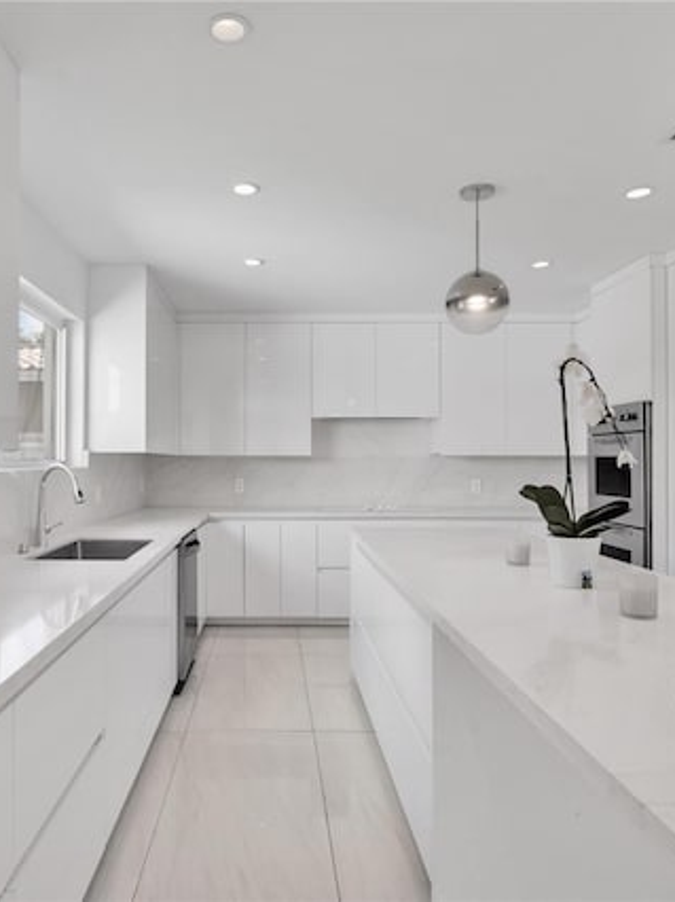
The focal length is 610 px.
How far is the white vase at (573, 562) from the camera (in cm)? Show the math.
Edge pixels: (547, 555), (599, 555)
Physical span ≈ 13.9 cm
Span in the image = 599 − 547 = 52 px
Distance from the camera = focal length × physical span / span in the image = 610 × 13.9 / 52 = 163.1 cm
